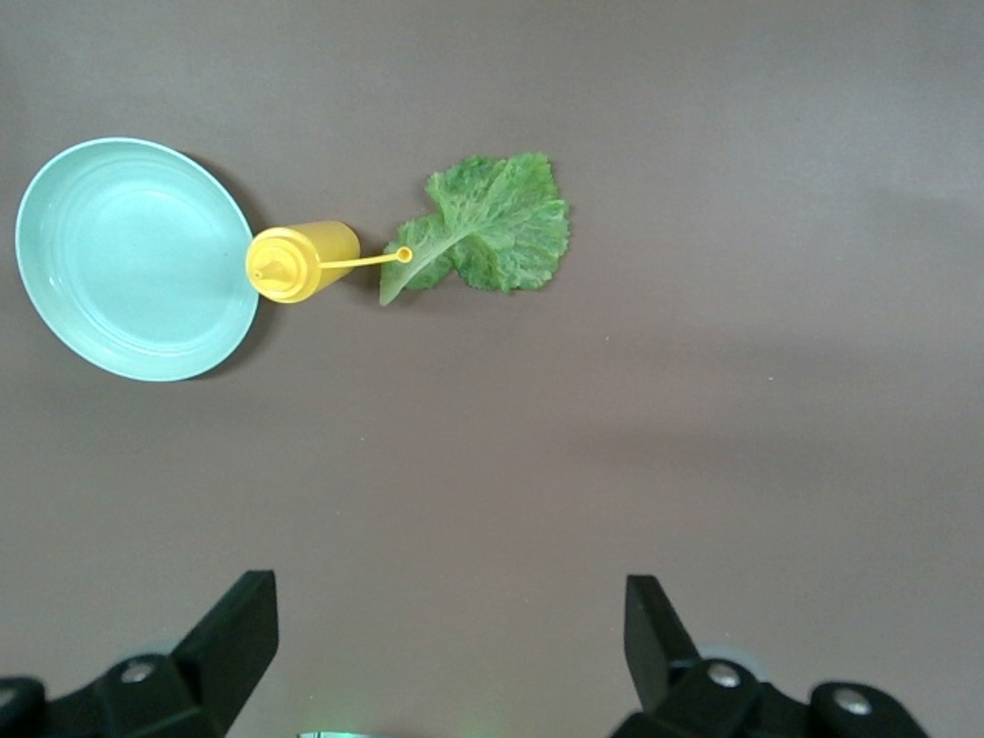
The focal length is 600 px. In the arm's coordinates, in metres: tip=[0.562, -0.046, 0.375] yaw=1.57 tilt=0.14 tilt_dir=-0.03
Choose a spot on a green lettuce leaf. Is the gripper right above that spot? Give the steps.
Green lettuce leaf: pixel (497, 229)
Where the gripper would land: (480, 330)
Error right in the picture ≈ 0.015 m
Error up in the picture ≈ 0.087 m
Picture right, in the arm's axes = (cos(yaw), sin(yaw)) = (cos(1.57), sin(1.57)) = (0.001, 1.000)
Picture up, in the arm's axes = (-sin(yaw), cos(yaw)) = (-1.000, 0.001)
Move = error right * picture right + error up * picture up = 0.015 * (0.001, 1.000) + 0.087 * (-1.000, 0.001) = (-0.087, 0.015) m
Goal = tip + move = (0.562, -0.046) + (-0.087, 0.015) = (0.475, -0.031) m
Distance to move = sqrt((-0.087)^2 + 0.015^2) = 0.088 m
Lined up (within 0.02 m)? 0.088 >= 0.02, so no
